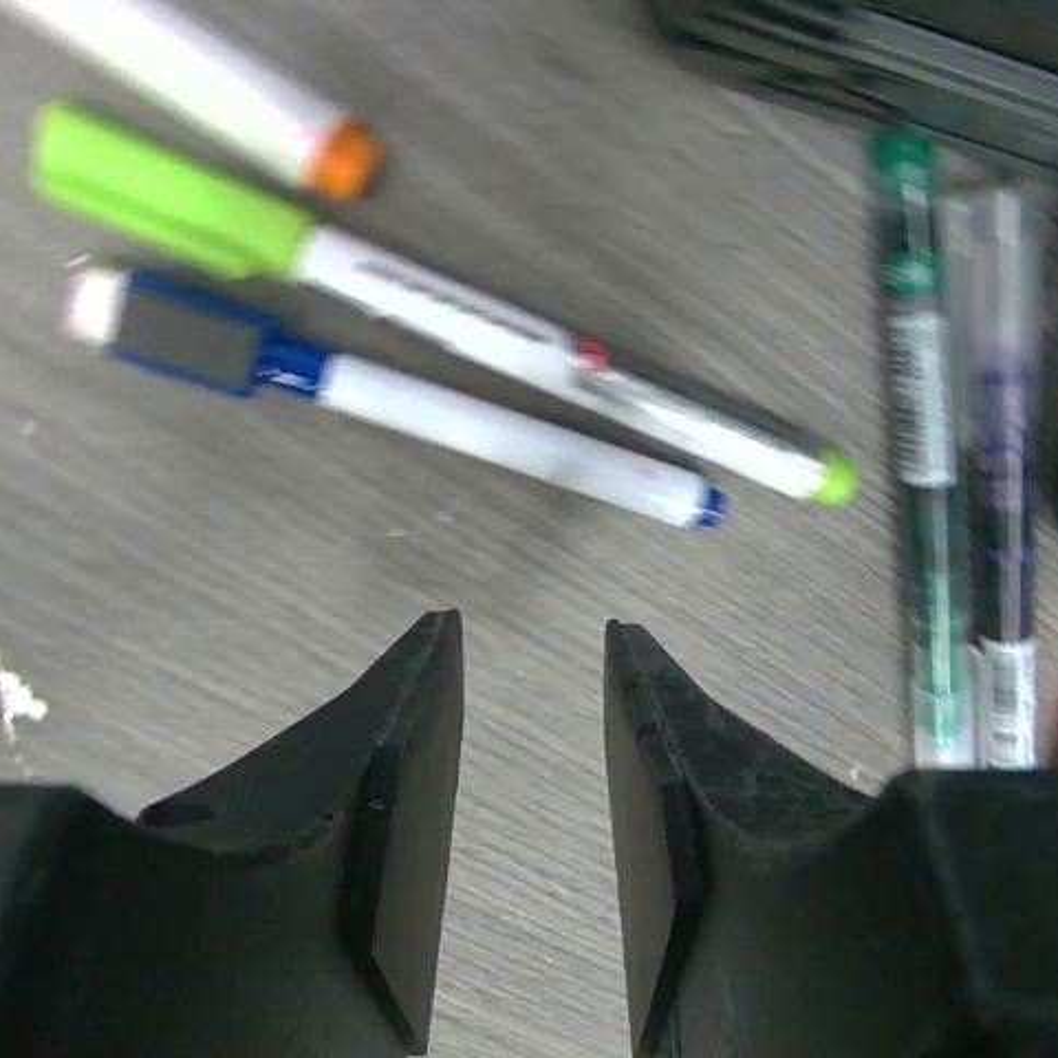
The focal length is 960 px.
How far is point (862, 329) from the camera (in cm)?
16.5
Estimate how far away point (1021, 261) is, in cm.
15.4
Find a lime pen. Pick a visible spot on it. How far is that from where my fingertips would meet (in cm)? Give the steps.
Where the fingertips would meet: pixel (528, 649), depth ≈ 14.9 cm
Lime pen: pixel (106, 175), depth ≈ 13.9 cm
Forward = object depth - fingertip depth = 13.9 - 14.9 = -1.0 cm
Right of the fingertips ≈ -6.2 cm
Down from the fingertips ≈ -7.1 cm
Straight-line distance = √(forward² + right² + down²) = √((-1.0)² + (-6.2)² + (-7.1)²) = 9.5 cm
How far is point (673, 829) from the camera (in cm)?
7.2
